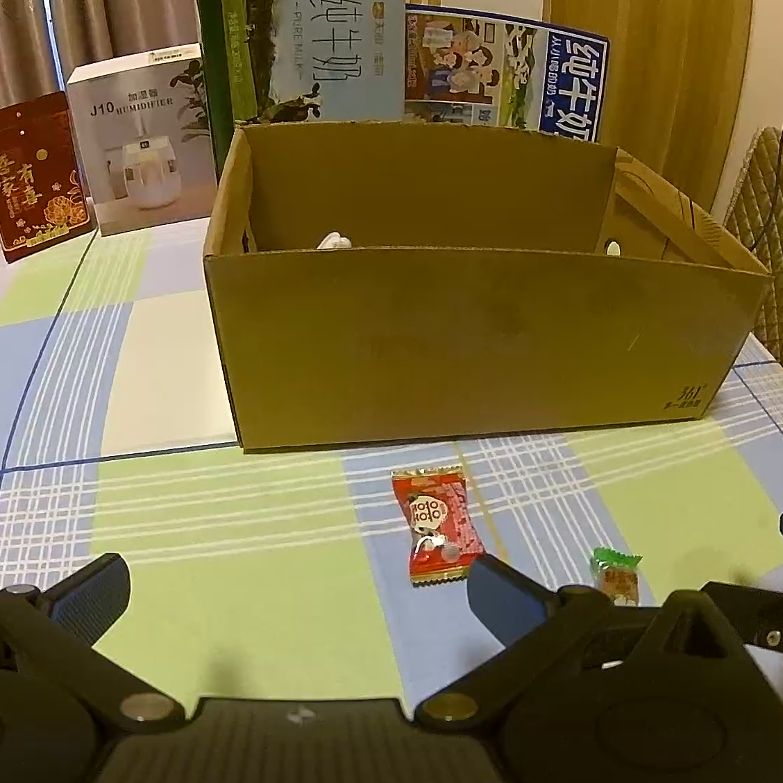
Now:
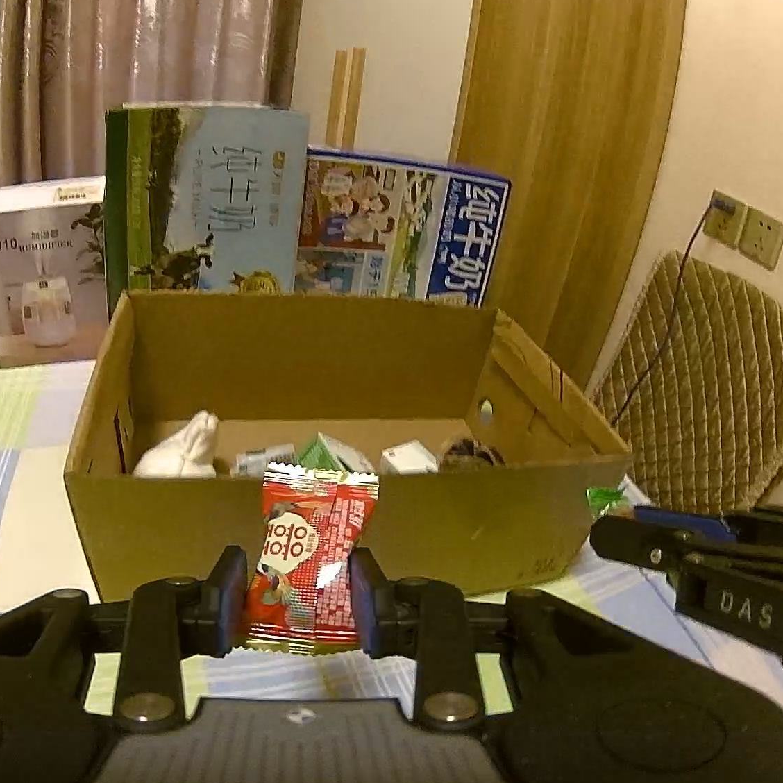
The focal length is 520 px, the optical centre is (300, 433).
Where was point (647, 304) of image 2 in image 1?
[750, 179]
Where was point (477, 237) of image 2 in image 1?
[581, 93]
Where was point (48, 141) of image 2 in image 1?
[119, 42]
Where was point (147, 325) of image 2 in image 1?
[264, 159]
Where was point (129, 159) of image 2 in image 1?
[225, 15]
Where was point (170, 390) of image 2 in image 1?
[290, 226]
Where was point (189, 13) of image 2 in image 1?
out of view
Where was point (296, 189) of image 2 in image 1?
[397, 40]
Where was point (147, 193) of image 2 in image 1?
[247, 46]
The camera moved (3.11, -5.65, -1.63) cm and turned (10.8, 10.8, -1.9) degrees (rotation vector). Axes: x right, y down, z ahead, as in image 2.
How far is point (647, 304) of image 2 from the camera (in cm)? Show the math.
Same point in image 1: (750, 179)
Lens distortion: too large to triangulate
Estimated depth ≈ 79.1 cm
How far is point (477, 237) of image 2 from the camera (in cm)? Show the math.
Same point in image 1: (581, 93)
Lens distortion: too large to triangulate
Estimated depth ≈ 61.6 cm
